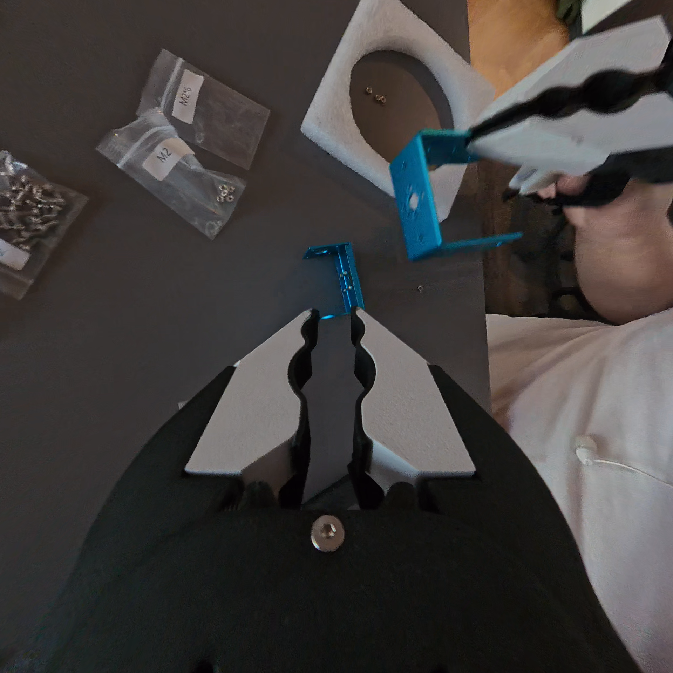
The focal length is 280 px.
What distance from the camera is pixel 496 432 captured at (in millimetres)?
72

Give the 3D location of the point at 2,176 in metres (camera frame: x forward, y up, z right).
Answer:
(0.135, 0.076, -0.160)

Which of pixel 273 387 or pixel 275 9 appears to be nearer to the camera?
pixel 273 387

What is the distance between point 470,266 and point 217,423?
0.22 m

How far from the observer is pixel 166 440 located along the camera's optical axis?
7.1 cm

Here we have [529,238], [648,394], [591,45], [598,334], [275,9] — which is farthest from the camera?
[529,238]

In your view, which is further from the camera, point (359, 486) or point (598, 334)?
point (598, 334)

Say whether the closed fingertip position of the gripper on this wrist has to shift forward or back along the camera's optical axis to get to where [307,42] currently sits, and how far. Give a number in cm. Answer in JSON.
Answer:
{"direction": "forward", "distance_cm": 3.3}

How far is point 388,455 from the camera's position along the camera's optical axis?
6.7 centimetres

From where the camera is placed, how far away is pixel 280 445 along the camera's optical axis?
0.07m

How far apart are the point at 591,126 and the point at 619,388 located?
19.4 centimetres

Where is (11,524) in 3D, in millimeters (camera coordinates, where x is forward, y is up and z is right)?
(138, -92, -159)

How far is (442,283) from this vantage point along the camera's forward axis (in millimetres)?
220

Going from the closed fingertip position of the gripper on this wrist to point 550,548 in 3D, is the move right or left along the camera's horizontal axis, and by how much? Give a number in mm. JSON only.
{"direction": "right", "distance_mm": 40}

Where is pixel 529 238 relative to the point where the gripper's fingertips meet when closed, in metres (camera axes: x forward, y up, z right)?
(1.583, 0.590, 1.186)

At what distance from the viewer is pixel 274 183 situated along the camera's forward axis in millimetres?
180

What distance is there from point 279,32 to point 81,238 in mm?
176

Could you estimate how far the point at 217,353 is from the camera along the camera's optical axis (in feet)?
0.55

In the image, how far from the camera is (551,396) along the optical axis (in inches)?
9.60

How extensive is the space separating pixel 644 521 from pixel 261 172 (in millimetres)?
329

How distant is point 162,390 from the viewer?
0.16 meters

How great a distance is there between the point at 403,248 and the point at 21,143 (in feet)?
0.72

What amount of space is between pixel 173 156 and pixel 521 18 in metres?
2.71

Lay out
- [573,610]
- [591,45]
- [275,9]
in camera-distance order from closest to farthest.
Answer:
[573,610]
[591,45]
[275,9]

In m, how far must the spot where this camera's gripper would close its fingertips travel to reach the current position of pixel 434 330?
0.10

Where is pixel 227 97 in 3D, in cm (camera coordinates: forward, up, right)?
(17.0, 14.4, -6.6)
